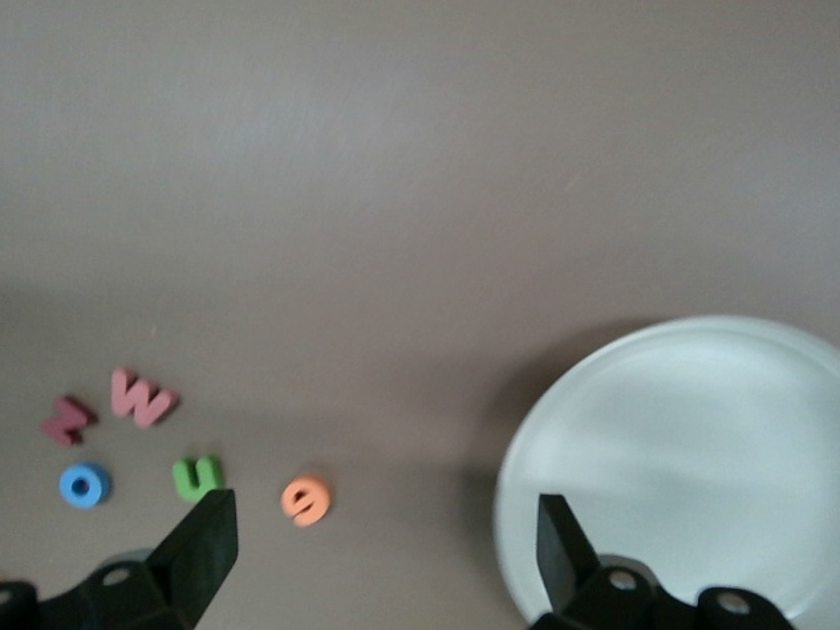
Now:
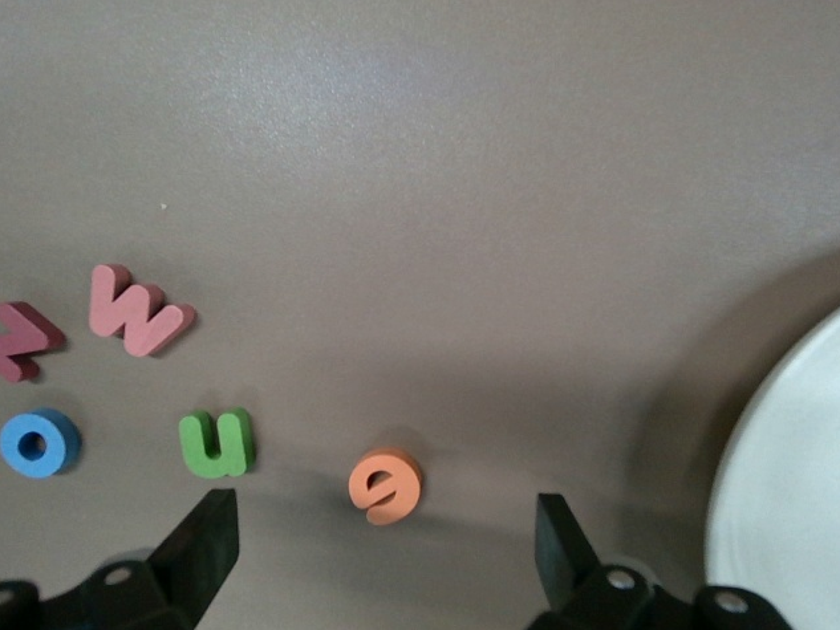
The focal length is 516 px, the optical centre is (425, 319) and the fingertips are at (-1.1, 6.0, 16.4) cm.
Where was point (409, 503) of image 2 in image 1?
[322, 510]
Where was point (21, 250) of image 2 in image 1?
[67, 362]
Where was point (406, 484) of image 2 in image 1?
[319, 498]
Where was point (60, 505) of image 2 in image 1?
[99, 527]
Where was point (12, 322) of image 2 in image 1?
[64, 408]
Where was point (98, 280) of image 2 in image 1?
[116, 379]
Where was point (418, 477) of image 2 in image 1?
[327, 493]
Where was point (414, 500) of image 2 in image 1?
[325, 508]
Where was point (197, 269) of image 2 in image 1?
[177, 367]
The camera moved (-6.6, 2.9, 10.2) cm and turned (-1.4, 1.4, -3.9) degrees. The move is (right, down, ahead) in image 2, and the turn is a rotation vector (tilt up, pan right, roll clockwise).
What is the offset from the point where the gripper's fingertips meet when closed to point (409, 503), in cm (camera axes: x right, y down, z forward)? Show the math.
In image 1: (322, 510)
Lens distortion: small
With the camera's turn undone = (322, 510) rotated by (1.4, -1.4, 3.9) degrees = (297, 489)
Parallax in x = 297 − 409 = -112 px
Pixels from centre = 297 − 425 = -128 px
Depth = (focal length × move right − pixels from centre × move ahead) ÷ parallax = (516 × (-6.6) − (-128) × 10.2) ÷ (-112) = (-3405.6 − (-1305.6)) ÷ (-112) = -2100 ÷ (-112) = 18.8 cm
Right of the camera = (x − centre x) × depth ÷ focal length = (409 − 425) × 18.8 ÷ 516 = -0.6 cm
Down from the camera = (y − centre y) × depth ÷ focal length = (503 − 319) × 18.8 ÷ 516 = 6.7 cm
Offset = (right, down, depth) − fingertips = (-0.6, 6.7, 18.8) − (-1.1, 6.0, 16.4) = (0.5, 0.7, 2.4) cm
If I closed now, would that point be between the fingertips? no
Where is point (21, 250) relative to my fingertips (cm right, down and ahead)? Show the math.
In image 1: (67, 362)
Lens distortion: small
With the camera's turn undone = (67, 362) rotated by (1.4, -1.4, 3.9) degrees = (47, 325)
Parallax in y = 325 − 250 = 75 px
Pixels from centre = 325 − 319 = 6 px
Depth = (focal length × move down − pixels from centre × move ahead) ÷ parallax = (516 × 2.9 − 6 × 10.2) ÷ 75 = (1496.4 − 61.2) ÷ 75 = 1435.2 ÷ 75 = 19.1 cm
Right of the camera ≈ -15.1 cm
Down from the camera ≈ -2.6 cm
Offset = (right, down, depth) − fingertips = (-15.1, -2.6, 19.1) − (-1.1, 6.0, 16.4) = (-14.0, -8.6, 2.7) cm
If I closed now, would that point be between the fingertips? no
